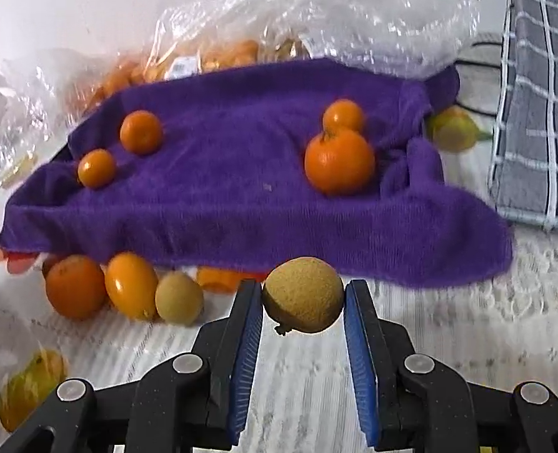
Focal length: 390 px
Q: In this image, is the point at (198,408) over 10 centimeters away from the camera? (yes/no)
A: No
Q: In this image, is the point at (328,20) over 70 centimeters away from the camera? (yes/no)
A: No
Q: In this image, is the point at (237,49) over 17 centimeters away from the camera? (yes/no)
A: Yes
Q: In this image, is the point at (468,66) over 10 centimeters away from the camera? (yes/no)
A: Yes
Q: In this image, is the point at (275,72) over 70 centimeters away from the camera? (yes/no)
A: No
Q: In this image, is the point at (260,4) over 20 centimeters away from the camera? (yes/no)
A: Yes
